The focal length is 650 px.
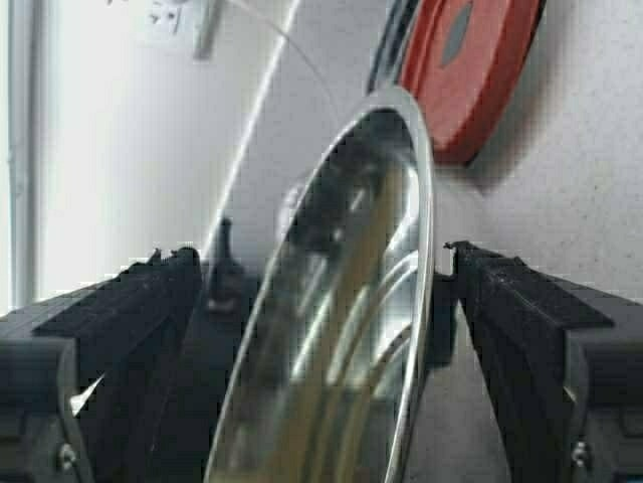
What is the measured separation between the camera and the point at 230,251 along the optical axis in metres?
0.659

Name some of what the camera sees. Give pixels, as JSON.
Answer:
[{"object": "bowl", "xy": [342, 343]}]

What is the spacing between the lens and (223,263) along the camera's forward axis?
63.3 centimetres

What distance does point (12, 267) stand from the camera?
723 mm
